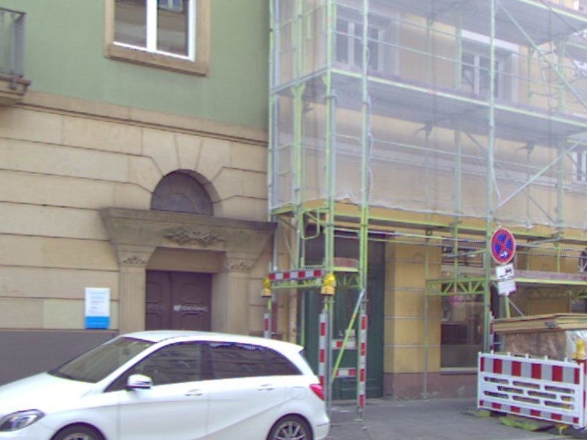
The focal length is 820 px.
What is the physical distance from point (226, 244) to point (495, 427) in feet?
16.8

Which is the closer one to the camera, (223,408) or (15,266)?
(223,408)

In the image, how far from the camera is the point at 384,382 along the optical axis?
639 inches

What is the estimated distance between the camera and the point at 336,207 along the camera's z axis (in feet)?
48.0

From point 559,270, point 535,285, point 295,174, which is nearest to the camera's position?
point 295,174

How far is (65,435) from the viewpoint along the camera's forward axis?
26.4 ft

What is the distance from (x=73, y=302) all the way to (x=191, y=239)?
224 centimetres

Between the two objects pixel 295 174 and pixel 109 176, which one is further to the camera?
pixel 295 174

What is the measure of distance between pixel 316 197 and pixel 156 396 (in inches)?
289

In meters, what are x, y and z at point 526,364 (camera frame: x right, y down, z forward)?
(3.82, 2.31, 13.90)

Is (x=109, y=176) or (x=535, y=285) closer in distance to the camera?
(x=109, y=176)

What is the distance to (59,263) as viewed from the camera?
1215 centimetres

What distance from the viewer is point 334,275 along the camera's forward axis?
1589cm

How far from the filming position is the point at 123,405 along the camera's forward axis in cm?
835

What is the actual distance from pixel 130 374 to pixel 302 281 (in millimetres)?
6367

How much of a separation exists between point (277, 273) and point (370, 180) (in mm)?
2928

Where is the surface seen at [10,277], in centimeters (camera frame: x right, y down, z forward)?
(-418, 79, 1165)

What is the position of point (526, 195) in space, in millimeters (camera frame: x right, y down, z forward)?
(5094, -466, 19100)

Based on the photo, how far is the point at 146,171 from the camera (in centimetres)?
1322

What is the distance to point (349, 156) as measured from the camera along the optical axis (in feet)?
52.3

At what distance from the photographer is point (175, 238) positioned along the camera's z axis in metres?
13.3

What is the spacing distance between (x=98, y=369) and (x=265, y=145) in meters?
6.86

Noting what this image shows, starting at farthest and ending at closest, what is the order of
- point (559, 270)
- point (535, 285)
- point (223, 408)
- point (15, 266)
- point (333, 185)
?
point (535, 285) → point (559, 270) → point (333, 185) → point (15, 266) → point (223, 408)
